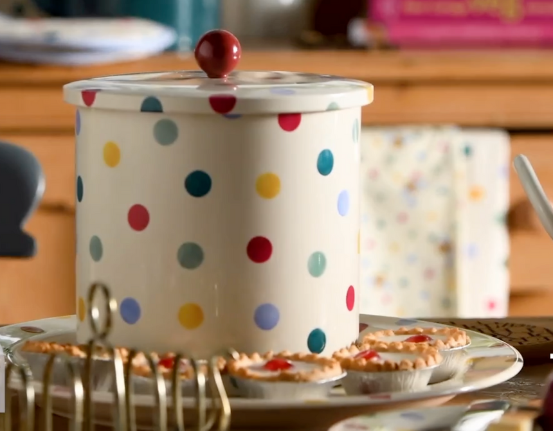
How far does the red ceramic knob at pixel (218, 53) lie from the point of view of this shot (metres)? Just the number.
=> 0.871
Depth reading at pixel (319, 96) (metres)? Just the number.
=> 0.830
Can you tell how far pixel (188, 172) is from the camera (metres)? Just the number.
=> 0.817
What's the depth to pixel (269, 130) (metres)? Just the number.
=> 0.822
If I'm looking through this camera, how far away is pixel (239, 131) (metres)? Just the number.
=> 0.817
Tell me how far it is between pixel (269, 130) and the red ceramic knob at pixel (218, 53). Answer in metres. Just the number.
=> 0.072
